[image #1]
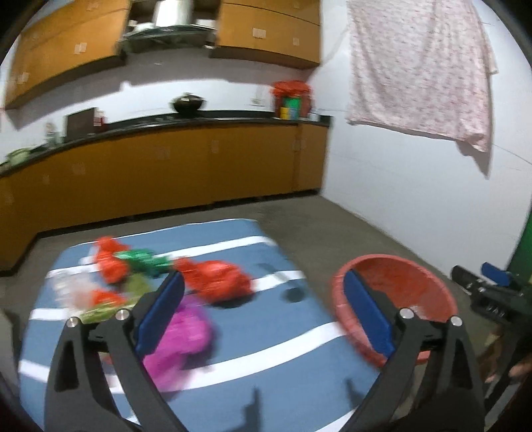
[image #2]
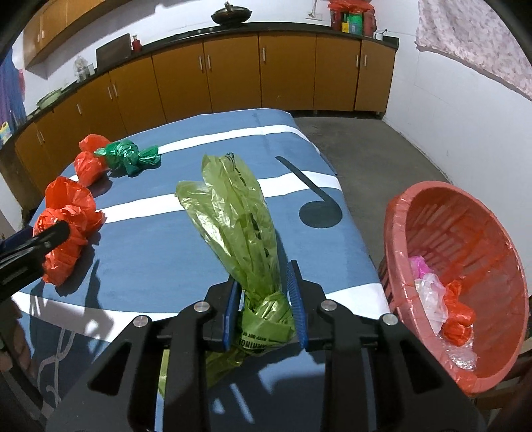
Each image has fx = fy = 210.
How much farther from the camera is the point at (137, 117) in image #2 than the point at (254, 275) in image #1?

89.3 centimetres.

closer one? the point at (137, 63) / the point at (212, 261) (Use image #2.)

The point at (212, 261).

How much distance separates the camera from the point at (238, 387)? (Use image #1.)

17.2 centimetres.

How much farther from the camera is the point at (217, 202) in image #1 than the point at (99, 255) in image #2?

170.9 centimetres.

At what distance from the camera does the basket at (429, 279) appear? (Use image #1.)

33.5 centimetres.

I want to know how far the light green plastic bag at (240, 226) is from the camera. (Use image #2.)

9.8 centimetres.

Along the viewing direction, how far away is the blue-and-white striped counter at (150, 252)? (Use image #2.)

15.9 centimetres.

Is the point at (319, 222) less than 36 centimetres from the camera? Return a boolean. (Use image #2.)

True

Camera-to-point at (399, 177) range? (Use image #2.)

100.5 centimetres.

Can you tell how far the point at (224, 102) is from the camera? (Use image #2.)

134.2 centimetres.

